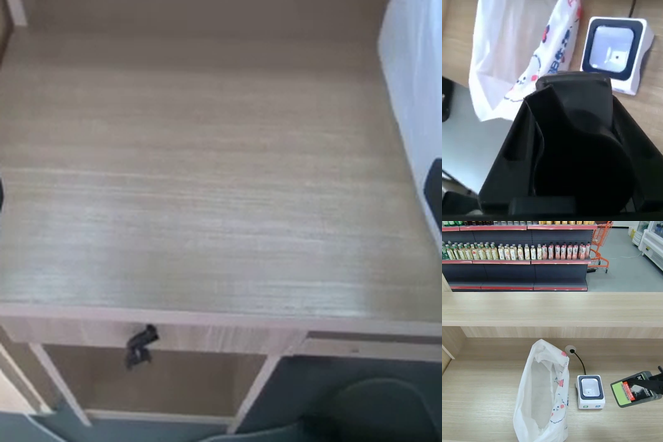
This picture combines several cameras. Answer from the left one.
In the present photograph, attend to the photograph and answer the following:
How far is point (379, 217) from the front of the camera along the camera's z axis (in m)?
0.501

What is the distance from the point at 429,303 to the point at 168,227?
22.0 cm

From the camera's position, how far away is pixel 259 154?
20.60 inches

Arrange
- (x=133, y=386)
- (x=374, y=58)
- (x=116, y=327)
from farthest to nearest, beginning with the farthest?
(x=133, y=386)
(x=374, y=58)
(x=116, y=327)

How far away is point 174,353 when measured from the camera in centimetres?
101.3

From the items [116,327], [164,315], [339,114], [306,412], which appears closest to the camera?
[164,315]

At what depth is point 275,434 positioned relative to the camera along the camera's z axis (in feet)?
3.539

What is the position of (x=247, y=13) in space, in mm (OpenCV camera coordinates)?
(29, -236, 630)

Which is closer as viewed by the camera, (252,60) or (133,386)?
(252,60)

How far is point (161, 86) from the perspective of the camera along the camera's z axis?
557 millimetres

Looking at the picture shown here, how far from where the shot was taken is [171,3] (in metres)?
0.627

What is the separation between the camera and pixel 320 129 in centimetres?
54.6

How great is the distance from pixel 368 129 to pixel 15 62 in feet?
1.205

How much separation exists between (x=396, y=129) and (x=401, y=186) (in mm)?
68

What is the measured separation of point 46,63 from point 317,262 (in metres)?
0.341

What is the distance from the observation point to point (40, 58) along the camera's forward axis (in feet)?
1.837

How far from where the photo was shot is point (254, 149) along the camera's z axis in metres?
0.525

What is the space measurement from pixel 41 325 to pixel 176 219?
16.1 cm

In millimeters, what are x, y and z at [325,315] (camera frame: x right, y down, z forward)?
(80, 74, 445)

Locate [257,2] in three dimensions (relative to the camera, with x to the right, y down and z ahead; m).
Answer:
(0.041, -0.254, 0.642)

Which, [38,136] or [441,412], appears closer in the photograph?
[38,136]

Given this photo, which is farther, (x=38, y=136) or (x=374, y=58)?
(x=374, y=58)

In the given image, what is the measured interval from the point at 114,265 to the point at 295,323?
5.98 inches
